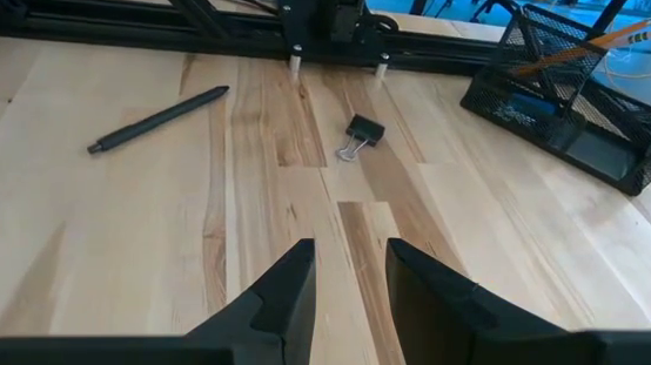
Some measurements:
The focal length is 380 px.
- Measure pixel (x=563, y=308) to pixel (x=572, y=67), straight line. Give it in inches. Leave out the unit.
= 10.9
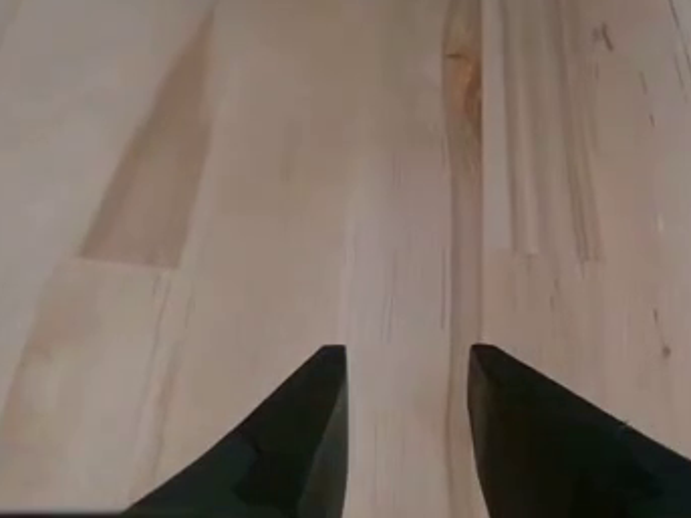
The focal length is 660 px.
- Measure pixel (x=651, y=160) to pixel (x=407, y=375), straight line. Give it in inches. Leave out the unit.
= 4.7
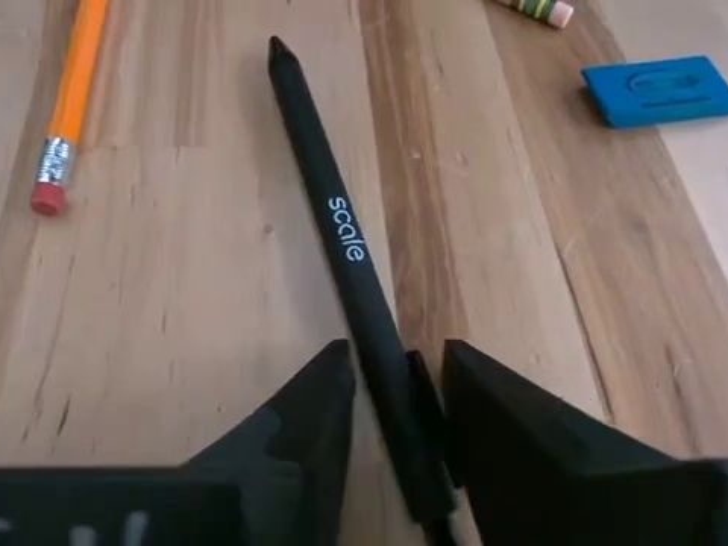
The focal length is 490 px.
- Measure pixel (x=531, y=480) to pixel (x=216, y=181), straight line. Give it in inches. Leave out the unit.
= 4.1
